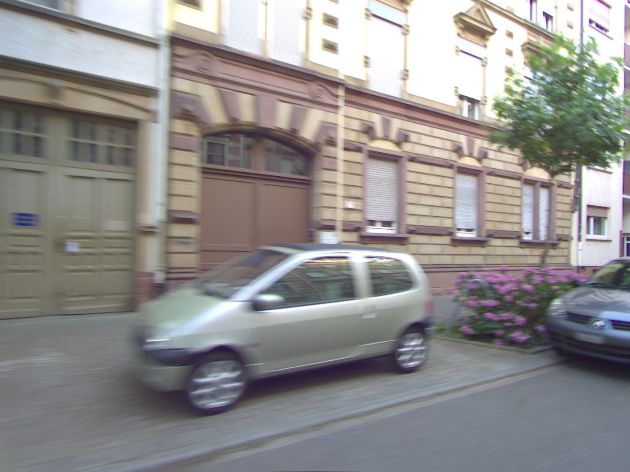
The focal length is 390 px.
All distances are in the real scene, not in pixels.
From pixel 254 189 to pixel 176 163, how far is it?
1761 millimetres

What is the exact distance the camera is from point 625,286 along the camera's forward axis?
598cm

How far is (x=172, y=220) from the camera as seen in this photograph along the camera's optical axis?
729 cm

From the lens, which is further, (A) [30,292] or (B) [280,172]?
(B) [280,172]

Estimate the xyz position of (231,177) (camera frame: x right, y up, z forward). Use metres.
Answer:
(-1.78, 1.19, 8.24)

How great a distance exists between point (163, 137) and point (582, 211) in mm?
15979

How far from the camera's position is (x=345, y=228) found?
31.2ft

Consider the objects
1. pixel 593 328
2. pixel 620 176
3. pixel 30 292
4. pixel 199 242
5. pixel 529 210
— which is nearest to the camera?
pixel 593 328

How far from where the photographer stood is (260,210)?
8.59 metres

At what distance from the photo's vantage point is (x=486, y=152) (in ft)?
40.2

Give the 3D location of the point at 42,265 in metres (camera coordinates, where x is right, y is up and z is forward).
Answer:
(-4.58, -0.48, 6.53)

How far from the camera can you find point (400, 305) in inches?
176

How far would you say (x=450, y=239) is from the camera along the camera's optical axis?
11.4 m

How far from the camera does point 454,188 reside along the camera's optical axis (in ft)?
38.9

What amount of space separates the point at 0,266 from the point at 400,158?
8839mm

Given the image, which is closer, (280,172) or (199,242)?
(199,242)

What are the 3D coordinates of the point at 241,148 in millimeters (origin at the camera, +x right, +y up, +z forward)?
(-2171, 2475, 11482)

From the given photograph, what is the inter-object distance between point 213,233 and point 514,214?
33.4 feet

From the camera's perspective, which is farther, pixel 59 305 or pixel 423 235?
pixel 423 235

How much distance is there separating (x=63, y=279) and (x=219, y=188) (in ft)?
10.5

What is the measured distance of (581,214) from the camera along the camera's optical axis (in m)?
15.6

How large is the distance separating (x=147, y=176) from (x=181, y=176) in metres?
0.61

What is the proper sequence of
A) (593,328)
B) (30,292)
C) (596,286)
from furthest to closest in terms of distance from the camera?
(30,292) → (596,286) → (593,328)
